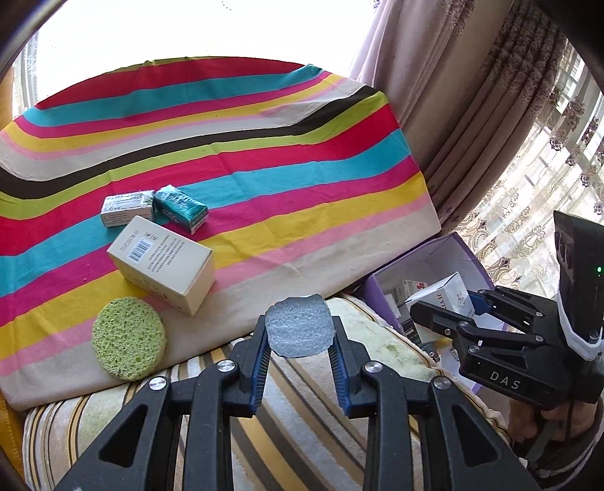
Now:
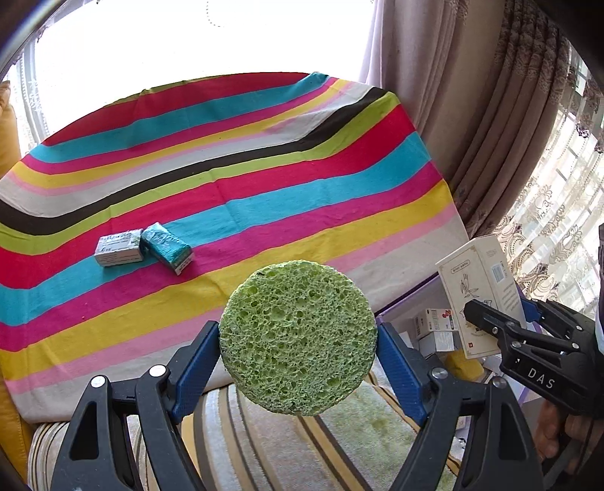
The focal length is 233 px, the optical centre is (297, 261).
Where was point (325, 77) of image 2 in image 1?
[319, 71]
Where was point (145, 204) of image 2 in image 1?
[148, 170]
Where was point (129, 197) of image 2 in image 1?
[129, 163]
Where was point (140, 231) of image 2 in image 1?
[152, 192]
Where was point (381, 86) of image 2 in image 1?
[373, 85]
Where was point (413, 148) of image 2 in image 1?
[396, 142]
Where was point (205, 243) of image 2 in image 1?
[216, 207]
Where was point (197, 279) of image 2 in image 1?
[212, 238]
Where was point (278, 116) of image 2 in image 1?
[271, 101]
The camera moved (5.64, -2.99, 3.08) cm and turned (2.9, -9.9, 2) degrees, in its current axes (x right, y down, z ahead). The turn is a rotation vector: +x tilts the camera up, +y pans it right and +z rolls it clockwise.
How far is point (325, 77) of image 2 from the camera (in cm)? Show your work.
Same point in image 1: (319, 71)
Lens distortion: too large to triangulate
Depth by eye ≈ 49.7 cm
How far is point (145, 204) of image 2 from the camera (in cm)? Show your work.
Same point in image 1: (148, 170)
Lens distortion: too large to triangulate
Depth by eye ≈ 30.8 cm
